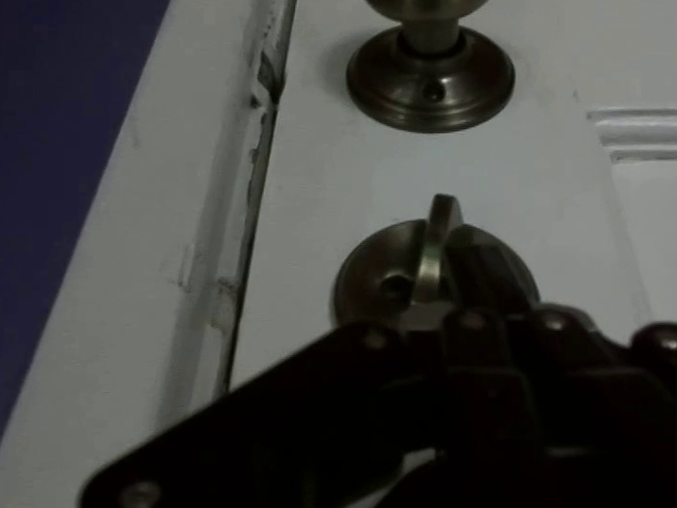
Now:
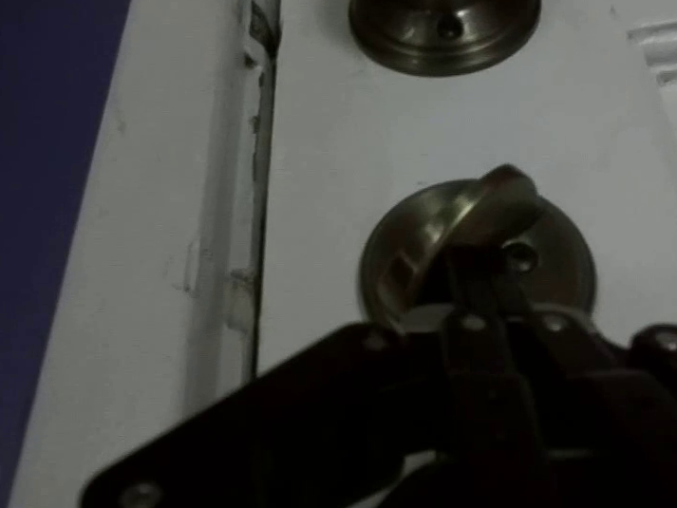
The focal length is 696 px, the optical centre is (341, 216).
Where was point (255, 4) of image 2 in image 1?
[265, 54]
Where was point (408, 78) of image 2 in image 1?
[394, 131]
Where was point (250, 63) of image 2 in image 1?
[255, 103]
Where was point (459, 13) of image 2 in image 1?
[443, 80]
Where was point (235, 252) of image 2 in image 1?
[224, 261]
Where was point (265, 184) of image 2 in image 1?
[257, 208]
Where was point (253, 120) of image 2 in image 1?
[253, 152]
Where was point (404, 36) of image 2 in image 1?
[393, 94]
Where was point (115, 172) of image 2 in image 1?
[125, 180]
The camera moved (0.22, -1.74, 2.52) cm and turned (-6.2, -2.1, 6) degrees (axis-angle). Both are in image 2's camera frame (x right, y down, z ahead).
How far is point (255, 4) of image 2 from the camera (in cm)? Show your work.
Same point in image 1: (265, 54)
Lens distortion: small
With the camera's turn undone = (265, 54) rotated by (6.2, 2.1, -6) degrees = (268, -19)
Disparity in y = -19 - 4 = -23 px
Pixels from centre = -19 - 216 = -235 px
Depth = (focal length * move down - pixels from centre * move ahead) / disparity = (696 * (-1.74) - (-235) * 2.52) / (-23) = (-1211.04 - (-592.2)) / (-23) = -618.84 / (-23) = 26.9 cm
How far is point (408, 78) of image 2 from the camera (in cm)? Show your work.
Same point in image 1: (394, 131)
Lens distortion: small
With the camera's turn undone = (394, 131) rotated by (6.2, 2.1, -6) degrees = (408, 46)
Disparity in y = 46 - 78 = -32 px
Pixels from centre = 46 - 216 = -170 px
Depth = (focal length * move down - pixels from centre * move ahead) / disparity = (696 * (-1.74) - (-170) * 2.52) / (-32) = (-1211.04 - (-428.4)) / (-32) = -782.64 / (-32) = 24.5 cm
